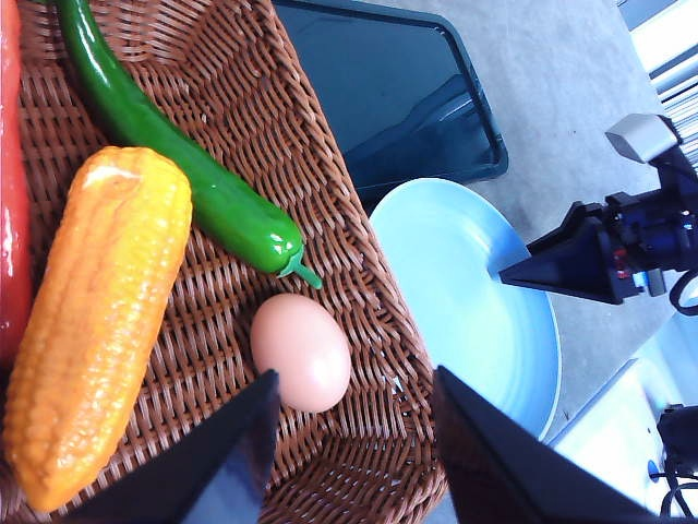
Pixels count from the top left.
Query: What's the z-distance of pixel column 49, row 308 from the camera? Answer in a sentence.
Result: Relative to the camera, pixel column 49, row 308 sits at a depth of 17.3 centimeters.
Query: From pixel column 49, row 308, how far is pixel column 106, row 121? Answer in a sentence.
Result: Measured point to point, pixel column 49, row 308 and pixel column 106, row 121 are 9.7 centimeters apart.
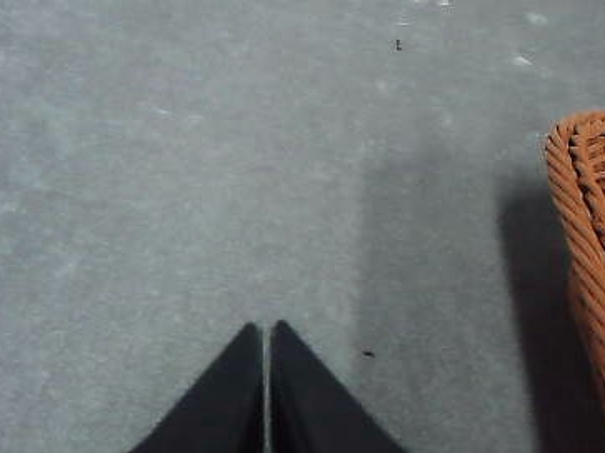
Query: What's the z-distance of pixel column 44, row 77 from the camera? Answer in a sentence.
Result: Relative to the camera, pixel column 44, row 77 sits at a depth of 38.4 centimeters.
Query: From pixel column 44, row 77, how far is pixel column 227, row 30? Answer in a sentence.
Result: Measured point to point, pixel column 44, row 77 and pixel column 227, row 30 are 12.1 centimeters apart.
